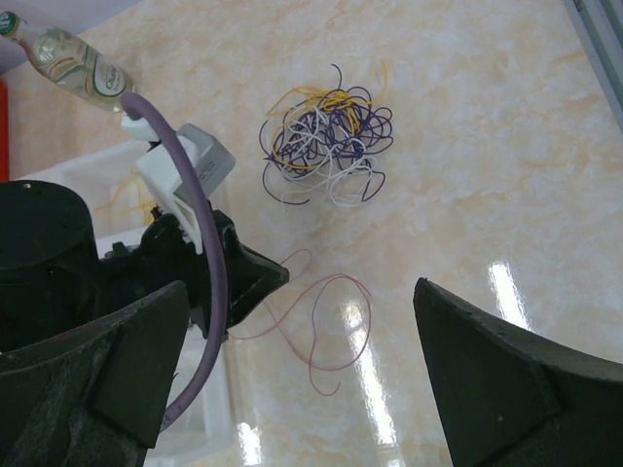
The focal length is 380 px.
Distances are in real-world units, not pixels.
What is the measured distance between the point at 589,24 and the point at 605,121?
0.353 ft

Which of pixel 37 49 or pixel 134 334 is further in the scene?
pixel 37 49

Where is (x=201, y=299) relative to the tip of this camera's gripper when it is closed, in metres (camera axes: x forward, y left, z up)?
(0.114, 0.072, -0.023)

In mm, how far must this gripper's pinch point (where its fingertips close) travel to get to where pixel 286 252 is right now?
309

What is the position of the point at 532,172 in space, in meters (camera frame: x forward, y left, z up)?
(0.389, -0.228, 0.066)

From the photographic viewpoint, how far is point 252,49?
1.677 feet

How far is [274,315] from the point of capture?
45.1cm

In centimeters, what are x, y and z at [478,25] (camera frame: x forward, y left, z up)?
(42.6, -18.9, 23.8)

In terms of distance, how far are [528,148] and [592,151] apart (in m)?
0.058

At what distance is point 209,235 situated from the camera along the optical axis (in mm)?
213

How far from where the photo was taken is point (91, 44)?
0.605 meters

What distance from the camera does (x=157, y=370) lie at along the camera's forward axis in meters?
0.115

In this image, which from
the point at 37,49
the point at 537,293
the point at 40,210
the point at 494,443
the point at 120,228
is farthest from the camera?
the point at 120,228

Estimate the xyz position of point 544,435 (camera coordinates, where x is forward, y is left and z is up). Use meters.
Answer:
(0.069, -0.043, -0.037)

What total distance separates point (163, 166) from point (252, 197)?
0.255m

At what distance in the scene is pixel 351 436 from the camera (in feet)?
1.334

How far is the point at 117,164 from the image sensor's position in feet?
1.588

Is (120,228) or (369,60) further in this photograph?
(120,228)

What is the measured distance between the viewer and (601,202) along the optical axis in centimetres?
36.7

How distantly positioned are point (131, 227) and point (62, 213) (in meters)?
0.366

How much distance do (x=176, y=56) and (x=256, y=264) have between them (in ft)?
1.317

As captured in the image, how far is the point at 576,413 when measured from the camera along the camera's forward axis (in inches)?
2.40

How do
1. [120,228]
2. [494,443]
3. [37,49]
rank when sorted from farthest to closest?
[120,228] → [37,49] → [494,443]

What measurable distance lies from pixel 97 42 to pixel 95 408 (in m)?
0.690

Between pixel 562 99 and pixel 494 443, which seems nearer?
pixel 494 443

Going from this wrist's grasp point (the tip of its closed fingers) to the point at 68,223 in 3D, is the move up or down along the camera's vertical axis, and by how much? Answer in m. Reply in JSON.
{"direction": "up", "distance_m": 0.027}

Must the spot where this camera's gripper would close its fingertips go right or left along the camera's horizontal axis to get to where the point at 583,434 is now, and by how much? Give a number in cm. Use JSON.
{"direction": "right", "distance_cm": 4.7}
